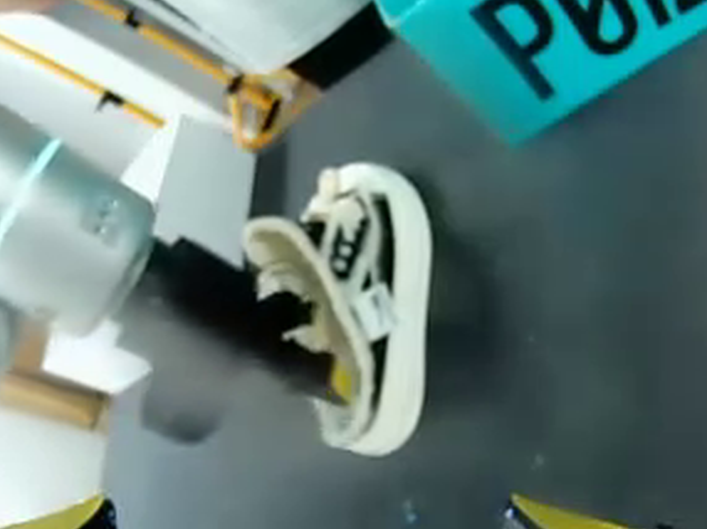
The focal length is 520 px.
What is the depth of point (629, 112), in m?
0.315
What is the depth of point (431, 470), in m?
0.352
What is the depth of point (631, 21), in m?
0.277
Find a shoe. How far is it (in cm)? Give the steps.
Location: (357, 250)
Endpoints: (316, 191), (417, 420)
Apparent size = sqrt((417 - 316)**2 + (420 - 191)**2) = 250 px
Actual size ~ 20.3 cm
Distance = focal length * actual size / apparent size = 520 * 20.3 / 250 = 42.2 cm
